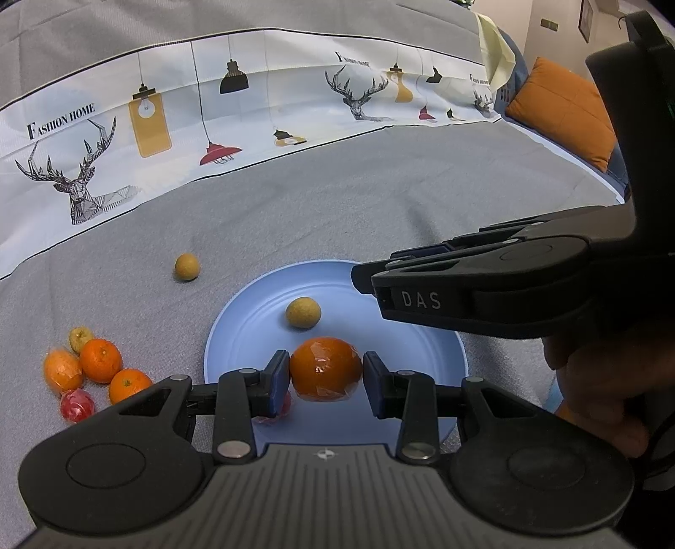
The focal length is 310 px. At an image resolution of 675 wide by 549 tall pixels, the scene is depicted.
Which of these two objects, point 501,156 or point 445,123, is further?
point 445,123

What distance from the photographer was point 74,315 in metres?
0.244

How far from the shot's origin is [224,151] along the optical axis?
50.3 cm

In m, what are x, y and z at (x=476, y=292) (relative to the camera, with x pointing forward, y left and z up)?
(0.085, -0.042, -0.003)

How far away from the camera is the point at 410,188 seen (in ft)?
1.534

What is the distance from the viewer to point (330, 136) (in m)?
0.583

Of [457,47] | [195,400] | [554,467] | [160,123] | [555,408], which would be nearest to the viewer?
[554,467]

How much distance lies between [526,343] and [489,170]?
45.1 cm

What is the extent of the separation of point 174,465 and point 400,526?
4.5cm

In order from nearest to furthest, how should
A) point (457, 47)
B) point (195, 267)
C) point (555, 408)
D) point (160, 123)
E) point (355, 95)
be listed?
point (555, 408), point (195, 267), point (160, 123), point (355, 95), point (457, 47)

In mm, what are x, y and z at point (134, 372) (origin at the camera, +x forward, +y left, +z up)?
(193, 143, -66)

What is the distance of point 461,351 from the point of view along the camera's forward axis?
0.231 m

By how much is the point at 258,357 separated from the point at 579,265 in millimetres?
224

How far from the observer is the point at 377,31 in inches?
23.32

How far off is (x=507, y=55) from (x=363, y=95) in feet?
2.737

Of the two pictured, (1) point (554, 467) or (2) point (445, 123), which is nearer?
(1) point (554, 467)

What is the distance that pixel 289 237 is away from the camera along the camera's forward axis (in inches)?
14.10

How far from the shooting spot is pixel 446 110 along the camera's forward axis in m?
0.864

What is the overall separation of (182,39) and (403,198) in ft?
1.552

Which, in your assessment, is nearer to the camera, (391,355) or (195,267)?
(391,355)

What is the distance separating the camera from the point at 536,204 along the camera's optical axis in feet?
1.655

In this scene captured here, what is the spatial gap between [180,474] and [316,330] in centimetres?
21.7

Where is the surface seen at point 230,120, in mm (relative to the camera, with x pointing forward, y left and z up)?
(519, 188, 307)
